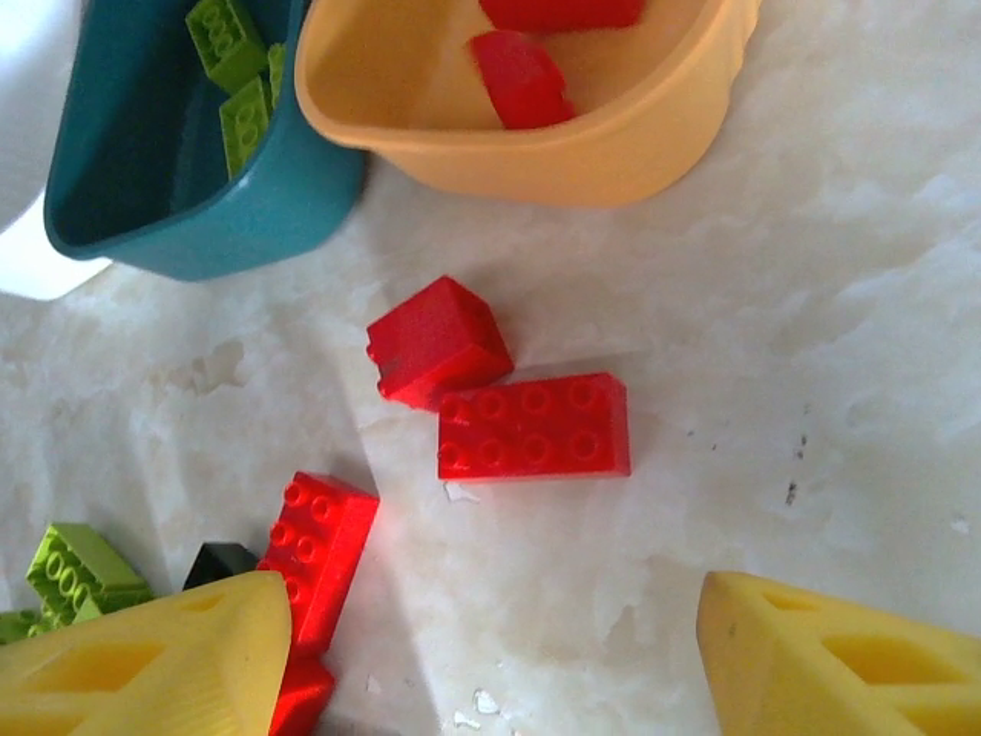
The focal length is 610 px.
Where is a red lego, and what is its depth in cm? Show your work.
Location: (557, 428)
Opposite edges: (438, 431), (627, 423)
Size in pixels = sqrt((627 - 438)**2 + (431 - 423)**2) = 189 px
True size ~ 6.4 cm
Depth = focal length * true size / size in pixels = 610 * 6.4 / 189 = 20.7 cm
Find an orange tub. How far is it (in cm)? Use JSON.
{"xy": [390, 85], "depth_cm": 26.5}
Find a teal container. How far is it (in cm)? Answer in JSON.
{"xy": [144, 198], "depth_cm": 33.6}
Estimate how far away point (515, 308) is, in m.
0.235
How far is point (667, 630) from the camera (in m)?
0.182
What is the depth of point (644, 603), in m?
0.187
